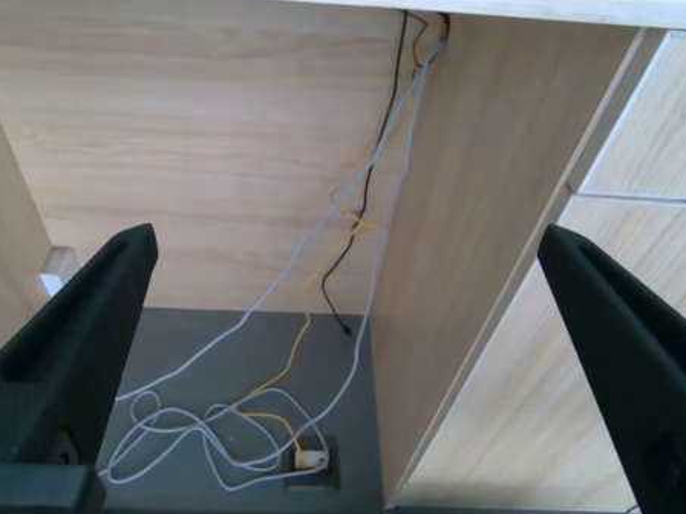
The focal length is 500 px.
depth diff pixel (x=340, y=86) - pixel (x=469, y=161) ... 24 centimetres.
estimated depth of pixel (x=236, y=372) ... 118 centimetres.
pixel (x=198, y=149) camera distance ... 96 centimetres.
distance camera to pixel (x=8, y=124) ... 92 centimetres.
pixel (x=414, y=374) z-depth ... 86 centimetres.
